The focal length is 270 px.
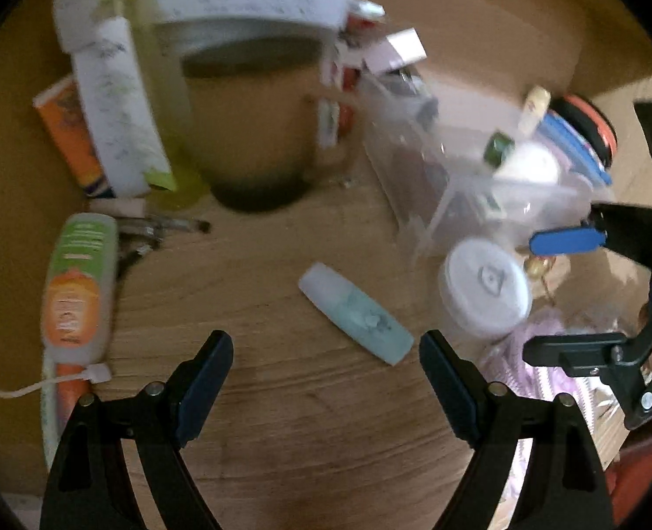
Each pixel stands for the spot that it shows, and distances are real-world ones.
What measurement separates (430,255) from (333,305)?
0.078 m

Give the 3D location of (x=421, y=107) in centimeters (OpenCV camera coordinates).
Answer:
(9.7, -16.0, 22.9)

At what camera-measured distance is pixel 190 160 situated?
0.170 meters

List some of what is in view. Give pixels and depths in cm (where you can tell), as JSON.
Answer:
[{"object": "white tube", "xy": [116, 110]}, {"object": "pale teal tube", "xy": [355, 314], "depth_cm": 13.8}, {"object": "orange-green bottle", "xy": [79, 285]}, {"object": "brown mug", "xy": [256, 128], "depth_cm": 13.1}, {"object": "white round jar", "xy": [484, 290], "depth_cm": 13.2}, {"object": "white cable", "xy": [42, 384]}]

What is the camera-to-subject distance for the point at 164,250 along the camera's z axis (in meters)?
0.168

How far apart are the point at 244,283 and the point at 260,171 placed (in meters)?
0.070

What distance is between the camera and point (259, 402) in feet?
0.399

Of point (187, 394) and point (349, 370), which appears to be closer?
point (187, 394)

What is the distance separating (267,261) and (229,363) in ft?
0.257

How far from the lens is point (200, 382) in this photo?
77 millimetres

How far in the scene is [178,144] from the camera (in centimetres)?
15.3

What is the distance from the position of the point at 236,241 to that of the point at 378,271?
3.79 inches

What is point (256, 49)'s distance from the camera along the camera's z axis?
0.109m

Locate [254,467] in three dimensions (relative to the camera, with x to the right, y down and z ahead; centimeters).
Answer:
(-3.5, 10.0, 10.2)

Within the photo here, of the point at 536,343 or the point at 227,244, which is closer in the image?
the point at 536,343

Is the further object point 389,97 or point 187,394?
point 389,97

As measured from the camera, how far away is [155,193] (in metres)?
0.177

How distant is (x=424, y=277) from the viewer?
169 mm
